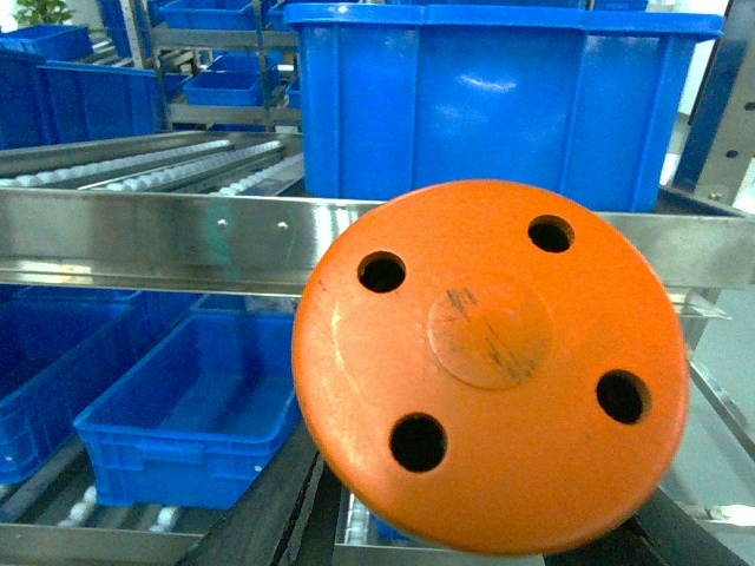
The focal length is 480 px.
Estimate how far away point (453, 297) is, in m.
0.076
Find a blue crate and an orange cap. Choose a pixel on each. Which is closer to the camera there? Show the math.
Blue crate: pixel (557, 99), depth ≈ 39.5 cm
Orange cap: pixel (491, 364), depth ≈ 7.4 cm
Compare the depths: 7.4 < 39.5
Closer: orange cap
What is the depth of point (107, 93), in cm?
106.7
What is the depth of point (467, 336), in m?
0.075
